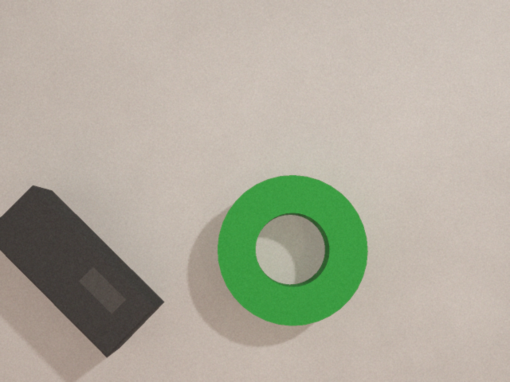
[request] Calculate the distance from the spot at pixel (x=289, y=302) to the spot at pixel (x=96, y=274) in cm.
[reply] 8.3
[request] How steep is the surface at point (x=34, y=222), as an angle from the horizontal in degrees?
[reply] 0
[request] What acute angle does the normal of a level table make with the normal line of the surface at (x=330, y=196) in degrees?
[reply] 0
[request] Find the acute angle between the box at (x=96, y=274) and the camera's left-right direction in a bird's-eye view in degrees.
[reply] 44
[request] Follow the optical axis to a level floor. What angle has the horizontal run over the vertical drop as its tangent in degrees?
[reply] 5
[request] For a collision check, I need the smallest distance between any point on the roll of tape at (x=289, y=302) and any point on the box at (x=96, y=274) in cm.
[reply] 3.0
